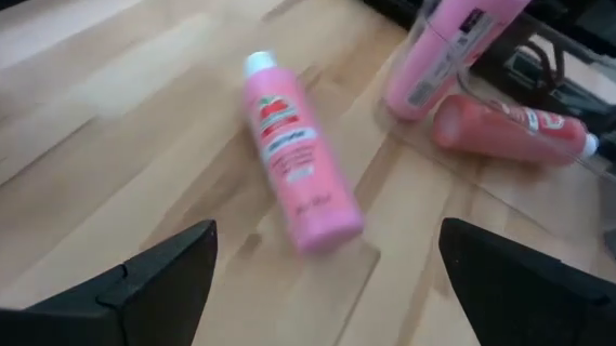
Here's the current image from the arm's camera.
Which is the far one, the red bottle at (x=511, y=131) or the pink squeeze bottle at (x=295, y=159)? Between the red bottle at (x=511, y=131) and the pink squeeze bottle at (x=295, y=159), the object deeper in the scene is the red bottle.
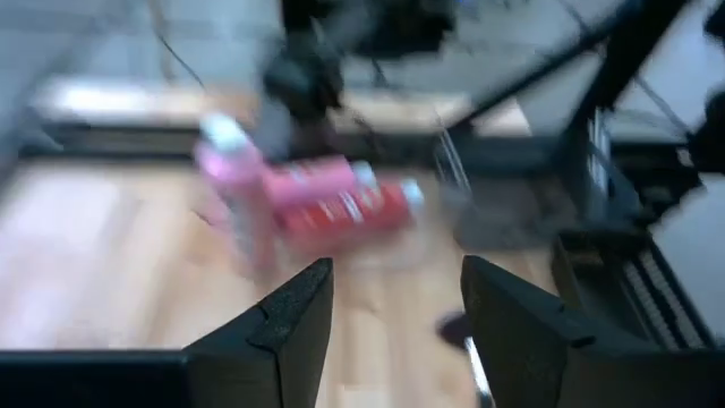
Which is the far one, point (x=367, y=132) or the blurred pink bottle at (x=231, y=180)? Between point (x=367, y=132) and the blurred pink bottle at (x=231, y=180), the object deeper in the scene is point (x=367, y=132).
